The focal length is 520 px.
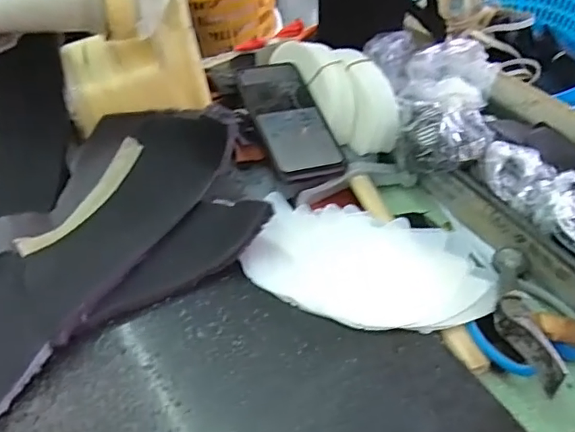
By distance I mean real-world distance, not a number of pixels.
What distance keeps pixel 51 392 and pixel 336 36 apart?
1.644ft

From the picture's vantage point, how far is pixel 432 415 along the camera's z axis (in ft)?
1.191

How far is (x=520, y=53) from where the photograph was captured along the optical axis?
3.481ft

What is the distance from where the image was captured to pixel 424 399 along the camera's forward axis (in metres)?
0.372

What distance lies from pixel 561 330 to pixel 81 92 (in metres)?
0.453

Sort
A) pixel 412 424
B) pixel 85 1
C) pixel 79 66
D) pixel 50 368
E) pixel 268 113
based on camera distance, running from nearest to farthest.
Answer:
pixel 412 424, pixel 50 368, pixel 85 1, pixel 79 66, pixel 268 113

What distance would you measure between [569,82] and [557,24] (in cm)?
22.9

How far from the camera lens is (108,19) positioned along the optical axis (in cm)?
45.3

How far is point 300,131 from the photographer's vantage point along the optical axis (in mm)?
549

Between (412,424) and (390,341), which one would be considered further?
(390,341)

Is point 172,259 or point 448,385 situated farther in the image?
point 172,259

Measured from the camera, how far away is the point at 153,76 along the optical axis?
1.593 feet

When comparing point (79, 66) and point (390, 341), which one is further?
point (79, 66)

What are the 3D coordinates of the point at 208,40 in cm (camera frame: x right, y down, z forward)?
(-25.0, -54.9, 165.0)

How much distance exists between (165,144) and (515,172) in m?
0.332

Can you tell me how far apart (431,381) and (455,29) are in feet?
3.161

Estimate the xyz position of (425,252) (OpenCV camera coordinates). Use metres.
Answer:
(0.123, 0.033, 0.462)

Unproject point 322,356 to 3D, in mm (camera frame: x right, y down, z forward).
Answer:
(27, 108, 396)

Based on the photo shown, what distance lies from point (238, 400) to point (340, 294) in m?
0.120

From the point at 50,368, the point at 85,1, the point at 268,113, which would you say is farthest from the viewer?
the point at 268,113

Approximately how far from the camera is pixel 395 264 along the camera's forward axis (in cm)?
44.8

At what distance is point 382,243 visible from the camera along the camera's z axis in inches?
18.33

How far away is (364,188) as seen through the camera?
53.5 centimetres
